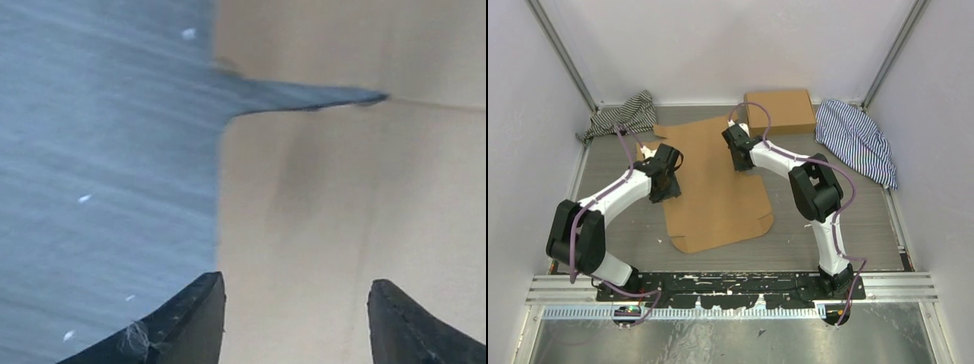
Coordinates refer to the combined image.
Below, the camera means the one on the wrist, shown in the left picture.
What distance separates the spot at [393, 38] from the camera (inches)? A rough figure will do.
7 inches
What's the depth to the spot at [46, 215] (inches)? A rough figure will do.
8 inches
How far is the spot at [312, 237] from where the picture was taken (inches)? A rough figure will do.
8 inches
Give me the depth of the spot at [391, 130]. (Unit: inches) A rough figure will do.
7 inches
distance camera the spot at [380, 255]
(Unit: inches) A rough figure will do.
8 inches
